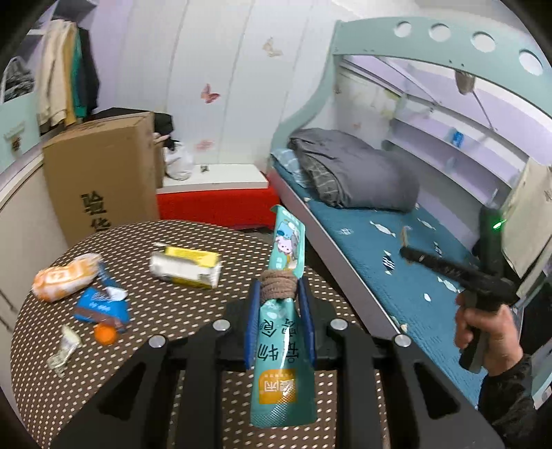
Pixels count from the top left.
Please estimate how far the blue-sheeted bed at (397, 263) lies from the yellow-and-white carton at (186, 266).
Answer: About 0.92 meters.
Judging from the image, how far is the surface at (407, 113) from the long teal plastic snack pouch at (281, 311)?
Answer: About 2.16 meters.
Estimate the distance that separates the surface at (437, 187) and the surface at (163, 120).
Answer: About 2.05 meters.
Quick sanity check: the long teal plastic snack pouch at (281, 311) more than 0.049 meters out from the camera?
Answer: Yes.
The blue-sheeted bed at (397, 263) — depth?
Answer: About 0.87 meters.
